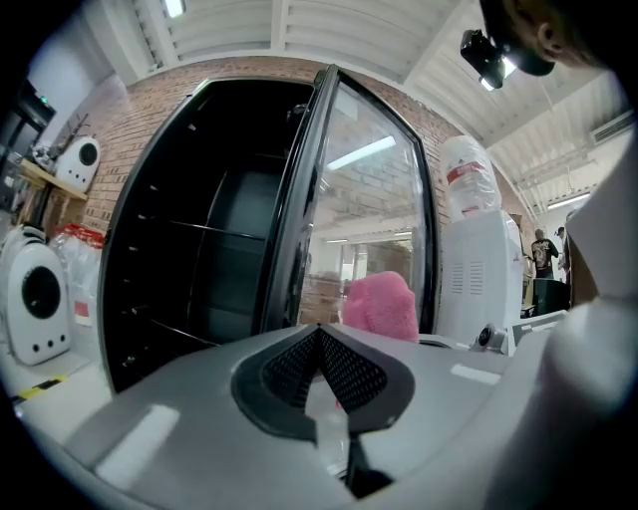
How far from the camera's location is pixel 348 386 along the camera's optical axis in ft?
0.221

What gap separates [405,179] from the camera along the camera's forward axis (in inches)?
12.80

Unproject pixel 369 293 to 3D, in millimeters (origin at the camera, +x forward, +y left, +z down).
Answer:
(145, -51, 42)

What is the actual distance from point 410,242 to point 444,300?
410 mm

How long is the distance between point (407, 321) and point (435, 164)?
1.230 metres

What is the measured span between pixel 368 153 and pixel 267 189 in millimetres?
382

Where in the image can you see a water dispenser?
(477, 284)

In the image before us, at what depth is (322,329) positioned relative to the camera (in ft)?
0.323

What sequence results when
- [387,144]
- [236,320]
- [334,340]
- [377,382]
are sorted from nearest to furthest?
1. [377,382]
2. [334,340]
3. [387,144]
4. [236,320]

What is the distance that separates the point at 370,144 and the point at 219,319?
2.129ft

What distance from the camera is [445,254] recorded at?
518 mm

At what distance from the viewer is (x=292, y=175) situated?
0.474 feet

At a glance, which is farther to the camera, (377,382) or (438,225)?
(438,225)

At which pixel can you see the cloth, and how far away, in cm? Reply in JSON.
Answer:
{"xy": [379, 307], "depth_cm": 13.5}

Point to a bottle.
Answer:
(469, 179)

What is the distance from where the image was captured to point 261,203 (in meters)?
0.508

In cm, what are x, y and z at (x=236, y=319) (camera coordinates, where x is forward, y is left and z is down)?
(43.2, 26.7, 21.9)

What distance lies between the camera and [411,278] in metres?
0.294

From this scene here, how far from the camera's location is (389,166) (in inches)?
11.95

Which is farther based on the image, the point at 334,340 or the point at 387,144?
the point at 387,144
